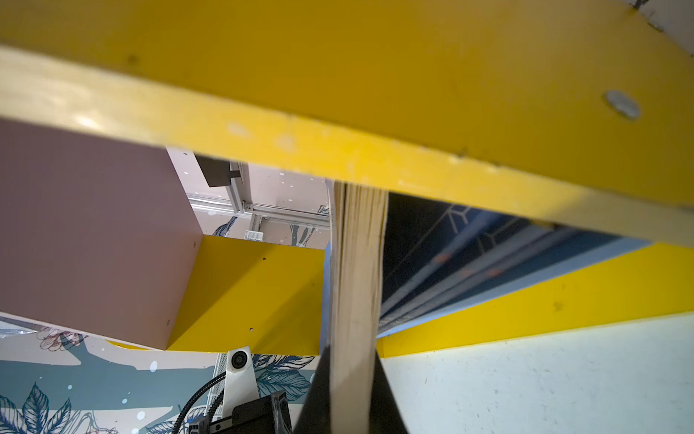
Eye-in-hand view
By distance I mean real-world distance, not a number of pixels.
* **est. distance pixel (x=523, y=350) to pixel (x=474, y=111):** 27.2 cm.
* **estimated depth of pixel (x=149, y=360):** 70.5 cm.
* **pixel (x=486, y=175) z-depth:** 4.5 cm.
* **farther from viewpoint pixel (x=523, y=350) vs pixel (x=474, y=111):** Pixel (x=523, y=350).
* **depth of pixel (x=432, y=407):** 35.4 cm.
* **est. distance pixel (x=149, y=360) to pixel (x=486, y=175):** 95.3 cm.
